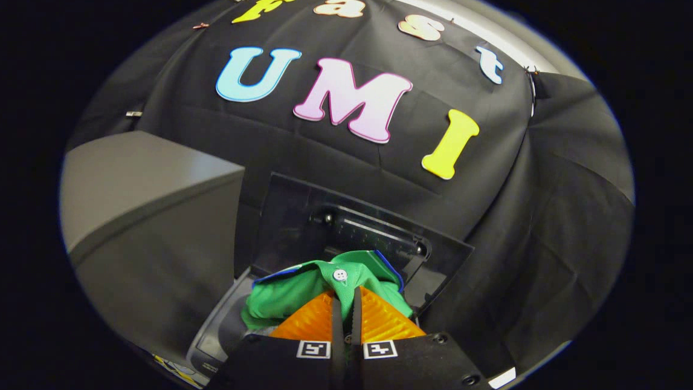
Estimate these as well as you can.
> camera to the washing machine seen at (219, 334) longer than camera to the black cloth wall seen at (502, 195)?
No.
